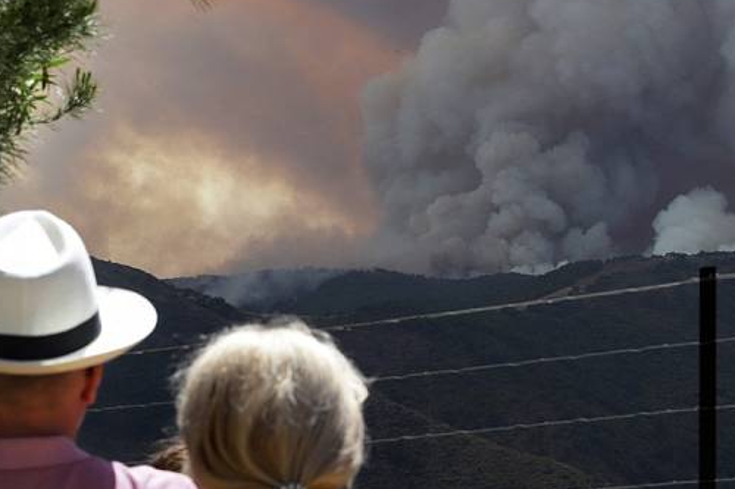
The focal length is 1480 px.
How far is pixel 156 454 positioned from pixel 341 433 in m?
0.84

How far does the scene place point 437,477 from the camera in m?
50.1

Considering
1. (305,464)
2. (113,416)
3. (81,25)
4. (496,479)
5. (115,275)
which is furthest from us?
(115,275)

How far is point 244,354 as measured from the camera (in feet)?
4.19

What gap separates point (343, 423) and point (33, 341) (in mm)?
469

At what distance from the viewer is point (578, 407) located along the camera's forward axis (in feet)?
247

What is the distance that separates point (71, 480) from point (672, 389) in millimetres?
76458

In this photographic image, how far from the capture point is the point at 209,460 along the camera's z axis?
1.27 meters

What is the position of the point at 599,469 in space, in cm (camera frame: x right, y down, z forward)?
(1059, 1029, 6748)

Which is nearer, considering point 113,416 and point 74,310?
point 74,310

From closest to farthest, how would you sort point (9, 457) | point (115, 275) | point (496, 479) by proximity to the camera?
point (9, 457)
point (496, 479)
point (115, 275)

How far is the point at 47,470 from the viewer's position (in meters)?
1.53

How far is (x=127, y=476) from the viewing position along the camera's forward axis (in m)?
1.55

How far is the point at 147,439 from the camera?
5835 centimetres

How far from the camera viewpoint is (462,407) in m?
69.7

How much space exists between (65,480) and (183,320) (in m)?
63.4

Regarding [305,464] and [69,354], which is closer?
[305,464]

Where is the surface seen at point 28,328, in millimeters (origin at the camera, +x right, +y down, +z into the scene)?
(-361, 89, 1599)

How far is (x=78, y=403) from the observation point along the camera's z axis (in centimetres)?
160

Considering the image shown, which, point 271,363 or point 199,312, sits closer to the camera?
point 271,363

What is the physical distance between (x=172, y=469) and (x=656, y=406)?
7408 cm

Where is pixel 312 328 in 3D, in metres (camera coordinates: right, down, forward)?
(-0.06, 0.09, 1.58)

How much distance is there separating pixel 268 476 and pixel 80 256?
536 mm
